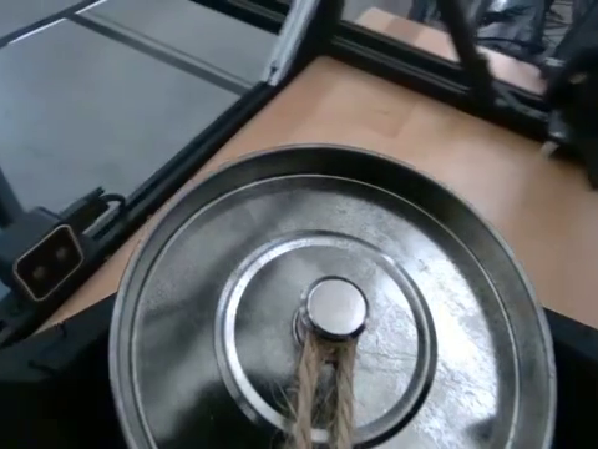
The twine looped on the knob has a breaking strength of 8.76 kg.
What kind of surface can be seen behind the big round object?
It is a light brown, wood-like surface.
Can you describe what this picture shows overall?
A round, shiny metal lid with a knob in the middle fills the lower part of the view, with a loop of rough twine around the knob. Behind it are a light wooden surface, black frame bars and a grey panel area on the left. A small dark device with two round spots on its face sits at the left edge.
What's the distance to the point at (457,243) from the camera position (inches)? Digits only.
3.7
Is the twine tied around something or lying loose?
The twine is looped around the knob in the middle of the metal lid.
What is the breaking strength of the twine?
The twine has a breaking strength of 8.76 kg.
